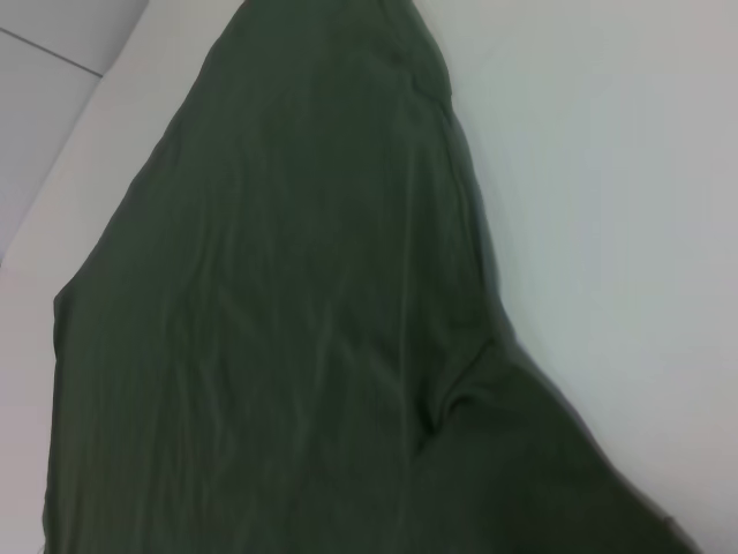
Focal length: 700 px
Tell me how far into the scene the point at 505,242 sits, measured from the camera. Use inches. 10.9 inches
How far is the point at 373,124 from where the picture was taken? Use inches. 14.6 inches
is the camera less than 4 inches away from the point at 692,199 no
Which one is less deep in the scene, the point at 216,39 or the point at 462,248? the point at 462,248
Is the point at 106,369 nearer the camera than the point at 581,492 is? no
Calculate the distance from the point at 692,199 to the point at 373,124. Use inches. 7.5 inches
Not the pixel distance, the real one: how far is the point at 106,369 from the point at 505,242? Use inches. 16.7 inches
